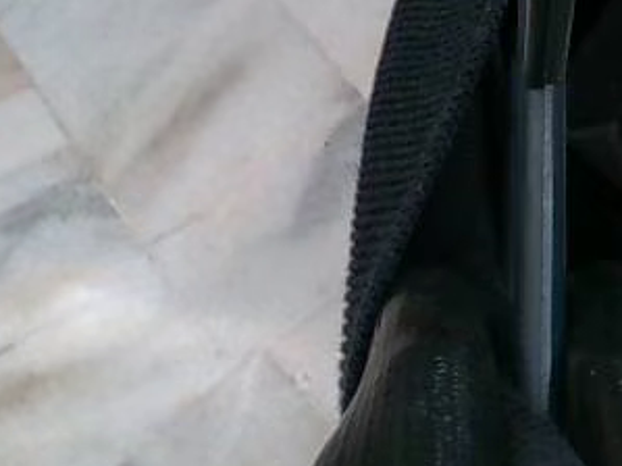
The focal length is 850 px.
Input: Please verify whether the lens is less than 0.12 metres from the point at 408,148.
A: No B: Yes
Output: B
Input: Distance of the point at 261,19 relative to the point at 537,38?
A: 0.557 metres B: 1.083 metres
Output: B
Input: How far into the scene is the point at 477,28, counting from the camera?
A: 0.222 metres B: 0.060 metres C: 0.143 metres D: 0.093 metres
Output: D
Input: In terms of depth, which comes first from the camera: the point at 86,446 or the point at 261,19?
A: the point at 261,19 B: the point at 86,446
Output: B
Input: How far is the point at 537,38 from where the picture was taken?
A: 0.051 metres B: 0.082 metres C: 0.032 metres D: 0.020 metres
Output: B
Input: I need the actual distance from the point at 302,59 to the point at 86,446, not the on-screen one.
A: 0.524 metres B: 1.127 metres C: 5.208 metres D: 2.422 metres
Output: A
Input: Tell me how far into the scene the point at 132,161 sits, measured from the camera.
A: 1.069 metres B: 1.845 metres
Output: A
